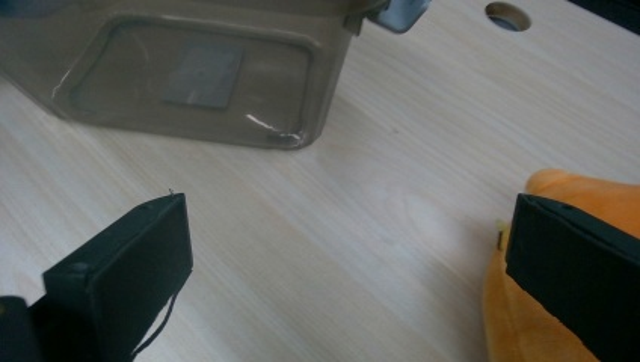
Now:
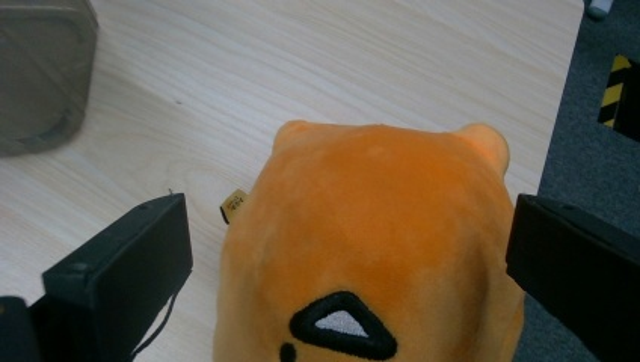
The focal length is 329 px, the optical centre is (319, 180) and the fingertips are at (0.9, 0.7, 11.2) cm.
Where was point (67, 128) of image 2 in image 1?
[305, 134]
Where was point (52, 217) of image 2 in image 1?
[290, 208]
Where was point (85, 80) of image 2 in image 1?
[324, 97]
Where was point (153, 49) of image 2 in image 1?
[372, 82]
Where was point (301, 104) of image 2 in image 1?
[503, 155]
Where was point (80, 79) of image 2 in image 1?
[319, 94]
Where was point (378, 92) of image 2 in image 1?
[572, 158]
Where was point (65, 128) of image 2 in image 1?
[304, 134]
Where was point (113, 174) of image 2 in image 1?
[342, 181]
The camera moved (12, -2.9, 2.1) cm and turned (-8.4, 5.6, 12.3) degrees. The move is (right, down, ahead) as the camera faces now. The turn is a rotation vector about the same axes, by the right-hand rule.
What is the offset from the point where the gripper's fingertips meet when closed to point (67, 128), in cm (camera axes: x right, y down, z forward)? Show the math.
Match in image 1: (305, 134)
Lens distortion: small
Corrected for the turn = (305, 134) rotated by (8.4, -5.6, -12.3) degrees = (257, 91)
Disparity in x = 257 − 67 = 190 px
Pixels from centre = 257 − 319 = -62 px
Depth = (focal length × move right − pixels from centre × move ahead) / disparity = (329 × 12 − (-62) × 2.1) / 190 = (3948 − (-130.2)) / 190 = 4078.2 / 190 = 21.5 cm
Right of the camera ≈ -16.7 cm
Down from the camera ≈ -3.4 cm
From the fingertips = (right, down, depth) − fingertips = (-16.7, -3.4, 21.5) − (0.9, 0.7, 11.2) = (-17.6, -4.1, 10.3) cm
If I closed now, would that point be between the fingertips? no
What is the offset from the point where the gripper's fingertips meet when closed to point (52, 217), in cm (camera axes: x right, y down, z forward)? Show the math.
Match in image 1: (290, 208)
Lens distortion: small
Corrected for the turn = (290, 208) rotated by (8.4, -5.6, -12.3) degrees = (259, 169)
Disparity in x = 259 − 52 = 207 px
Pixels from centre = 259 − 319 = -60 px
Depth = (focal length × move right − pixels from centre × move ahead) / disparity = (329 × 12 − (-60) × 2.1) / 207 = (3948 − (-126)) / 207 = 4074 / 207 = 19.7 cm
Right of the camera ≈ -16.2 cm
Down from the camera ≈ 2.3 cm
From the fingertips = (right, down, depth) − fingertips = (-16.2, 2.3, 19.7) − (0.9, 0.7, 11.2) = (-17.1, 1.6, 8.5) cm
If I closed now, would that point be between the fingertips? no
